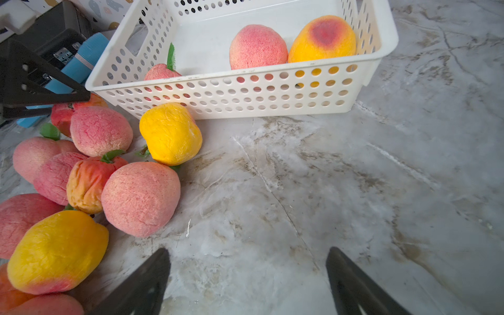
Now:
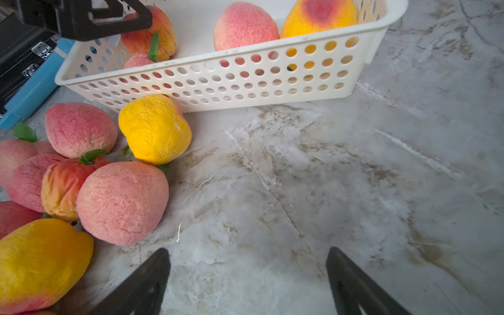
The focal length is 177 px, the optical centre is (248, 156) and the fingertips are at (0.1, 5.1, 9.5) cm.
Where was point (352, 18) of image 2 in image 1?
[352, 44]
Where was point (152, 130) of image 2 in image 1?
[170, 135]
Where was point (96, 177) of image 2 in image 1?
[121, 174]
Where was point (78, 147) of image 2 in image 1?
[98, 146]
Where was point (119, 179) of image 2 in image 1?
[141, 176]
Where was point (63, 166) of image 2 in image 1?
[89, 163]
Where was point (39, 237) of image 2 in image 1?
[66, 226]
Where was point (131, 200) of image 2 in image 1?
[151, 196]
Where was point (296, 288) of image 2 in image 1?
[293, 279]
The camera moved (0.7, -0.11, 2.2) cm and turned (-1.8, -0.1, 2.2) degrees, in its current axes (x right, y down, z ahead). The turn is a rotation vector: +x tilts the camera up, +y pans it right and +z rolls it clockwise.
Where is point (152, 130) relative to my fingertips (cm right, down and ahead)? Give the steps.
In image 1: (170, 135)
Lens distortion: small
Corrected for the turn = (170, 135) rotated by (1.8, 0.1, -2.2) degrees = (169, 132)
Disparity in x = 169 − 152 = 17 px
Pixels from centre = 169 − 248 = -79 px
Depth = (focal length × move right − pixels from centre × move ahead) ÷ disparity = (177 × 0.7 − (-79) × 2.2) ÷ 17 = (123.9 − (-173.8)) ÷ 17 = 297.7 ÷ 17 = 17.5 cm
Right of the camera ≈ -9.5 cm
Down from the camera ≈ -2.4 cm
Offset = (right, down, depth) − fingertips = (-9.5, -2.4, 17.5) − (0.1, 5.1, 9.5) = (-9.6, -7.5, 8.0) cm
Would the fingertips close on that exact spot? no
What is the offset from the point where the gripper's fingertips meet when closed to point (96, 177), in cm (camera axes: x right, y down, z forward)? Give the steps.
In image 1: (121, 174)
Lens distortion: small
Corrected for the turn = (121, 174) rotated by (1.8, 0.1, -2.2) degrees = (123, 173)
Disparity in x = 123 − 96 = 27 px
Pixels from centre = 123 − 248 = -125 px
Depth = (focal length × move right − pixels from centre × move ahead) ÷ disparity = (177 × 0.7 − (-125) × 2.2) ÷ 27 = (123.9 − (-275)) ÷ 27 = 398.9 ÷ 27 = 14.8 cm
Right of the camera ≈ -12.7 cm
Down from the camera ≈ 1.6 cm
Offset = (right, down, depth) − fingertips = (-12.7, 1.6, 14.8) − (0.1, 5.1, 9.5) = (-12.8, -3.5, 5.3) cm
Would the fingertips close on that exact spot? no
